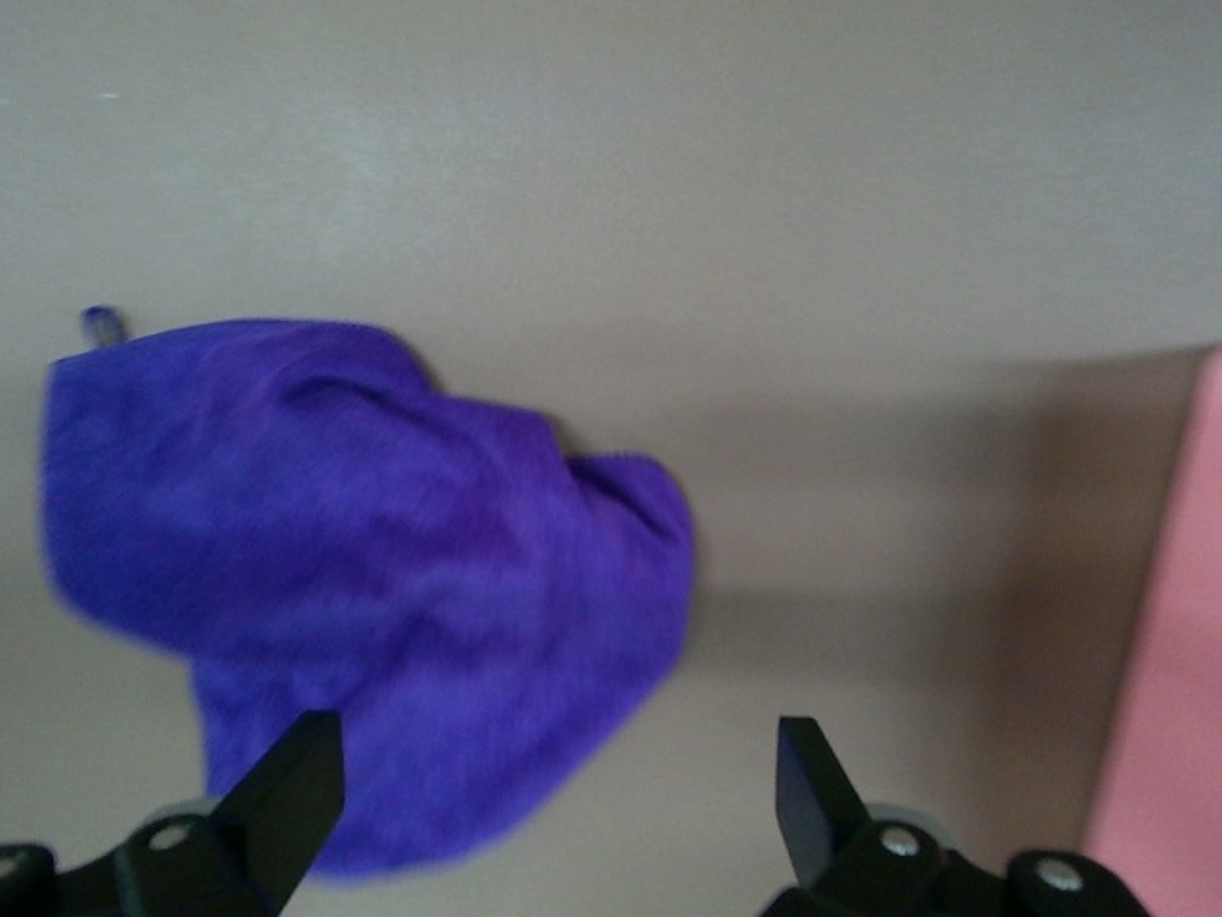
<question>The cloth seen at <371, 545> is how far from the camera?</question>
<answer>28.7cm</answer>
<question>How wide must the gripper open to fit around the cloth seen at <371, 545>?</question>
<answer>25.4cm</answer>
